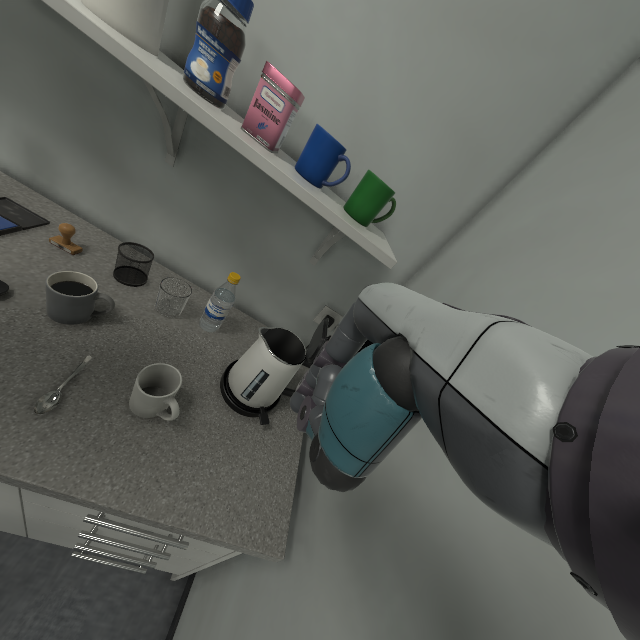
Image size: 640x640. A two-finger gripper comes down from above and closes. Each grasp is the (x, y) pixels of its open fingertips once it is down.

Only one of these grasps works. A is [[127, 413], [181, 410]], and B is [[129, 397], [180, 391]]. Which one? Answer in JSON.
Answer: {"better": "B", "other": "off_balance"}

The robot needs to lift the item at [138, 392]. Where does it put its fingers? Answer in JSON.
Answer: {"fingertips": [[128, 395], [180, 392]]}

